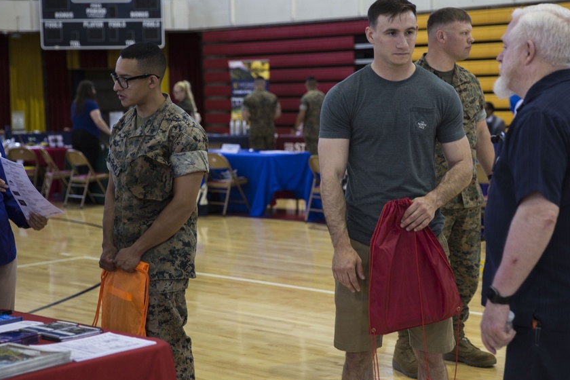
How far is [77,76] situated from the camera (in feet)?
60.5

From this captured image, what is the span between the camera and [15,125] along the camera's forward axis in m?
18.2

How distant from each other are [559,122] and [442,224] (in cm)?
108

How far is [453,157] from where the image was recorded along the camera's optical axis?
289 cm

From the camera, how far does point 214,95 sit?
1695 cm

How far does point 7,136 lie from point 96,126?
3.49 m

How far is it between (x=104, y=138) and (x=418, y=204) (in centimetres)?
934

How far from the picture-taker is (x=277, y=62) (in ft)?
51.3

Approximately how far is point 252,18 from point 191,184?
12.9 meters

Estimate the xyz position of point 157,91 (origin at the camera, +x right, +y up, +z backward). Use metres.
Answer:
(-0.47, 0.36, -2.94)

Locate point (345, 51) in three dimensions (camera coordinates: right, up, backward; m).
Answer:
(1.11, 2.52, -14.51)

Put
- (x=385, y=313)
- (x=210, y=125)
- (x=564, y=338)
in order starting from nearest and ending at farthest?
1. (x=564, y=338)
2. (x=385, y=313)
3. (x=210, y=125)

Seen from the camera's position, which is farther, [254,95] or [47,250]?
[254,95]

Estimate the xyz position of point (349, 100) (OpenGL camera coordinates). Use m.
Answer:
(0.22, 0.31, -2.78)

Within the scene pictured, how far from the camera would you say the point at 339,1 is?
14.0m

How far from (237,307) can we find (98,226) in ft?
14.7

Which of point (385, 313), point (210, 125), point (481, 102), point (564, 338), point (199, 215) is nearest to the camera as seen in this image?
point (564, 338)

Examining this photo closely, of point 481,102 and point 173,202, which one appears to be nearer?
point 173,202

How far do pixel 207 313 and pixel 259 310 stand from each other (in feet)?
1.17

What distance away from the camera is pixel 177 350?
9.74ft

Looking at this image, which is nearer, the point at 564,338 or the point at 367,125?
the point at 564,338

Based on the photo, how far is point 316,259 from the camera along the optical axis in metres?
7.25

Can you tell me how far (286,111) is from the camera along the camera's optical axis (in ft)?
51.9
